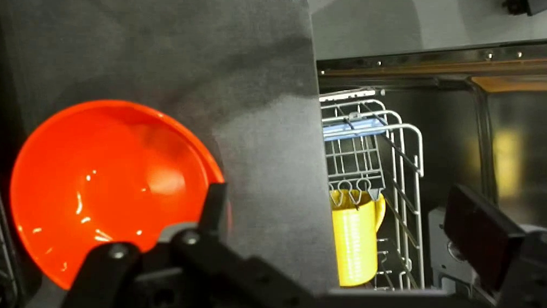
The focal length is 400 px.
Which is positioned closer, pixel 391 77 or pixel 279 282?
pixel 279 282

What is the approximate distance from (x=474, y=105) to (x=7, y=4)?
534 mm

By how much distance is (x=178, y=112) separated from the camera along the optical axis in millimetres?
275

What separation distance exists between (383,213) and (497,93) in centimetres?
21.1

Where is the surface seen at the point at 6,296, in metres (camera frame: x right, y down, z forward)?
(-0.182, 0.097, 0.267)

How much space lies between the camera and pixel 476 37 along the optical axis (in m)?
1.090

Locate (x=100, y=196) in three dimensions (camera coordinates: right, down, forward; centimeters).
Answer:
(-12.6, 3.1, 28.7)

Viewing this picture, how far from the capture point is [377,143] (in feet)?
1.575

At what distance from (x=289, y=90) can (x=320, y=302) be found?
0.200 metres

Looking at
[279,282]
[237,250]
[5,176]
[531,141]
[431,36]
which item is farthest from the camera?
[431,36]

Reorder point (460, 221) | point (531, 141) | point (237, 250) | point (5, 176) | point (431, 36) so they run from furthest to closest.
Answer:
point (431, 36), point (531, 141), point (237, 250), point (5, 176), point (460, 221)

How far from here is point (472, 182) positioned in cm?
58.2

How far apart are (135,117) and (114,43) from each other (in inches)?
2.21

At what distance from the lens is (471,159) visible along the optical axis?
0.574 m

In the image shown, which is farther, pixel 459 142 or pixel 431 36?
pixel 431 36

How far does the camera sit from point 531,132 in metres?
0.494

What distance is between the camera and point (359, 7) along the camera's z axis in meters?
1.081

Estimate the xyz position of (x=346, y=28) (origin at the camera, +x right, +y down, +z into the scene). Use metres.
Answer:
(0.198, -0.344, 1.094)

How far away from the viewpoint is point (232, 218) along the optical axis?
294 millimetres

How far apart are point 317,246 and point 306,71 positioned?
128 mm

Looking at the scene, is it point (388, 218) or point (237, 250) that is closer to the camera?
point (237, 250)

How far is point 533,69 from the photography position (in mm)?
485

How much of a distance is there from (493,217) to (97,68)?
0.816 ft
